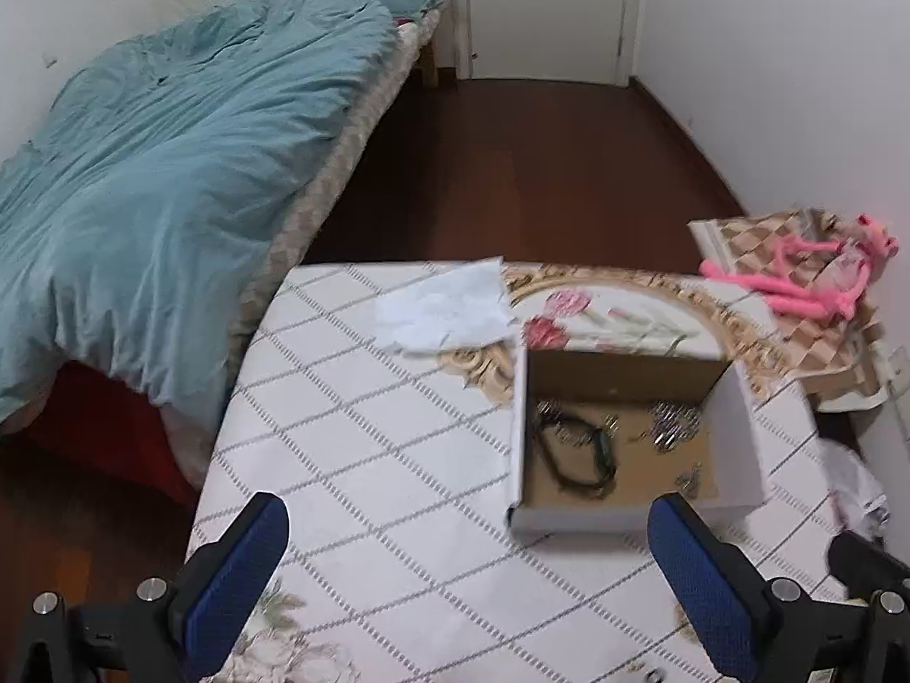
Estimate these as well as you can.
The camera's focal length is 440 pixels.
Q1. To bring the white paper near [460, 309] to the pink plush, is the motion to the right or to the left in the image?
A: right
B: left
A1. A

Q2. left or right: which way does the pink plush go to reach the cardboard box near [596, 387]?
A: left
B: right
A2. A

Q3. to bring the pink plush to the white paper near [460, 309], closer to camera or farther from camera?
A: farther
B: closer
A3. B

